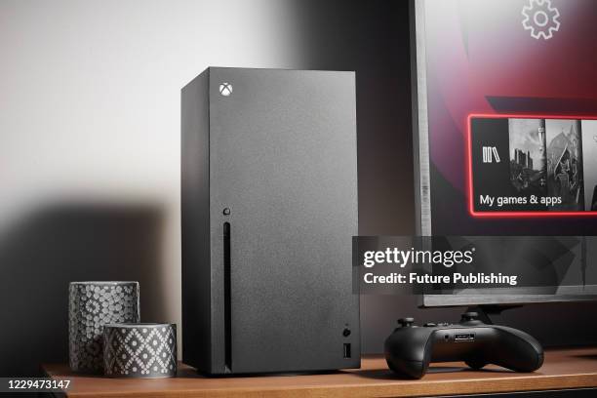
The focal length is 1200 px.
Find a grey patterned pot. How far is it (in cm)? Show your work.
Location: (94, 319)
Edge pixels: (72, 370), (115, 282)
Size in pixels = sqrt((115 - 72)^2 + (370 - 282)^2) = 98 px
Actual size ≈ 9.8 cm
Depth = focal length * actual size / size in pixels = 1200 * 9.8 / 98 = 120.0 cm
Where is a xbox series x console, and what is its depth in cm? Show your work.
Location: (269, 219)
Edge pixels: (269, 70), (269, 372)
Size in pixels = 372 - 70 = 302 px
Actual size ≈ 29.3 cm
Depth = focal length * actual size / size in pixels = 1200 * 29.3 / 302 = 116.4 cm
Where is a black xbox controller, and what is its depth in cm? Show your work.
Location: (460, 345)
Edge pixels: (384, 345), (542, 349)
Size in pixels = sqrt((542 - 384)^2 + (349 - 345)^2) = 158 px
Actual size ≈ 15.2 cm
Depth = focal length * actual size / size in pixels = 1200 * 15.2 / 158 = 115.4 cm
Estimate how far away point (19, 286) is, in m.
1.31
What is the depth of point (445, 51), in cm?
135.9
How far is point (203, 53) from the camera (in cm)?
140.5
